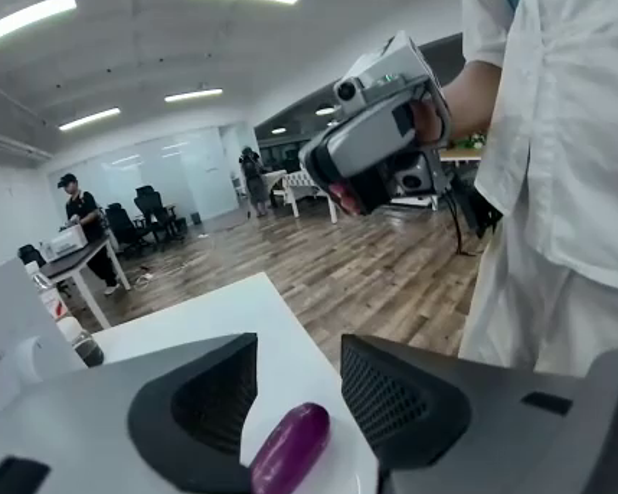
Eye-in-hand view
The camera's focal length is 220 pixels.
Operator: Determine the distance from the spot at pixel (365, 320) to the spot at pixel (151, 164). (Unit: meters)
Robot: 5.2 meters
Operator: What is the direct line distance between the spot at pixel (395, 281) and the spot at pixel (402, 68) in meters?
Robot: 1.6 meters
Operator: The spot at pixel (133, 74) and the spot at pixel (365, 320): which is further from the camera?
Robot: the spot at pixel (133, 74)
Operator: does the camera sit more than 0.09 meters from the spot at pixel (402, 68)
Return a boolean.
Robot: true
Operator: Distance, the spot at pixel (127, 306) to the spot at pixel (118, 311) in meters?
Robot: 0.1 meters
